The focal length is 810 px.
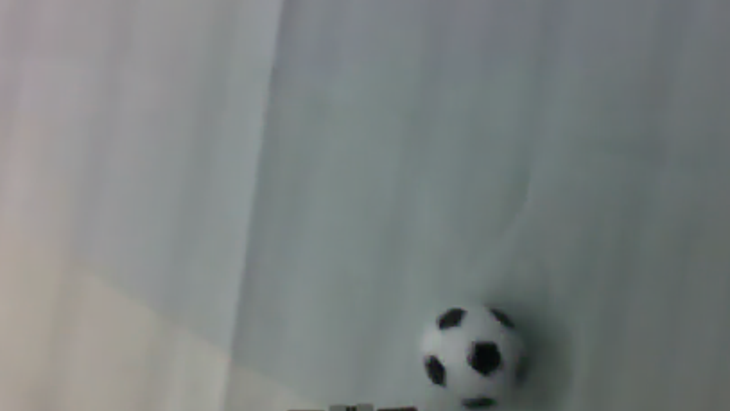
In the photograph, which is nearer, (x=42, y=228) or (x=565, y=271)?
(x=565, y=271)

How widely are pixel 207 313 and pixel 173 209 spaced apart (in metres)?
0.041

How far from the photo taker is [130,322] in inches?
12.02

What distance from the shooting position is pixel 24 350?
31.0cm

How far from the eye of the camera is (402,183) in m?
0.294

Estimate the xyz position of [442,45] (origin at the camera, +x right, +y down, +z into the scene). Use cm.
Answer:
(2.8, -5.8, 29.3)

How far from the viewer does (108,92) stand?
30.7cm

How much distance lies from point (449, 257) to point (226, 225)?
0.083 meters

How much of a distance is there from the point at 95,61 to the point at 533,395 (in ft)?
0.667

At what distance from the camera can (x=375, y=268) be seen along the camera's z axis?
0.295m

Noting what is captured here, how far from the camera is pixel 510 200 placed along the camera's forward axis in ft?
0.950

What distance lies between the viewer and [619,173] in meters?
0.285

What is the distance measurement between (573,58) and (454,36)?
1.68 inches

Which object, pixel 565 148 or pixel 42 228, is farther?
pixel 42 228

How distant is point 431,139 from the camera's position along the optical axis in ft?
0.961

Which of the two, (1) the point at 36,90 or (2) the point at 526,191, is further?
(1) the point at 36,90

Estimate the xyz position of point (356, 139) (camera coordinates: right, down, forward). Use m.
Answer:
(-0.003, -0.024, 0.296)

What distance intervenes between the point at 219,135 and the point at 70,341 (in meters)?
0.096

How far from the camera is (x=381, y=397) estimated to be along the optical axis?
29.4 cm

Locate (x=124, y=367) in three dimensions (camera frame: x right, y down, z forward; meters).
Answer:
(-0.090, 0.061, 0.305)

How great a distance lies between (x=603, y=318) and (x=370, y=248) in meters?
0.086
